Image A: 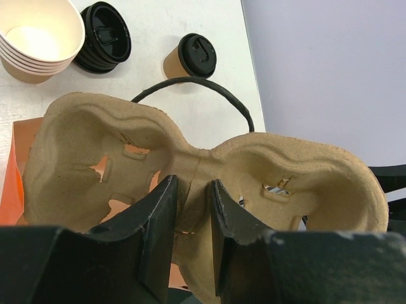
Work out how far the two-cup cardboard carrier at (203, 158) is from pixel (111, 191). approx. 0.087 m
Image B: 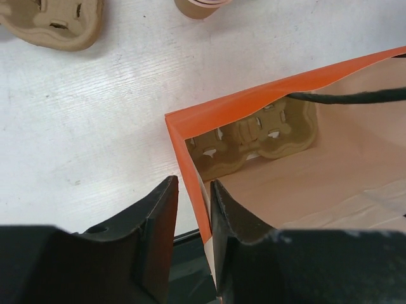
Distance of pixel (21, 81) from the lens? approx. 0.335 m
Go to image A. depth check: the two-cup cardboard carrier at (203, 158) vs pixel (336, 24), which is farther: pixel (336, 24)
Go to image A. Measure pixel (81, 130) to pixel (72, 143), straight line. approx. 0.012 m
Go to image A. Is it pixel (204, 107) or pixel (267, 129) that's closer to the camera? pixel (204, 107)
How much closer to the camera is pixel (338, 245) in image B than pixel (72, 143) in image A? 0.137 m
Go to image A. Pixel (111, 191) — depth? approx. 0.190 m
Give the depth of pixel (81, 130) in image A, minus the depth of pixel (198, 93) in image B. -0.216 m
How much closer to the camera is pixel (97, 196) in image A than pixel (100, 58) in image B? 0.158 m
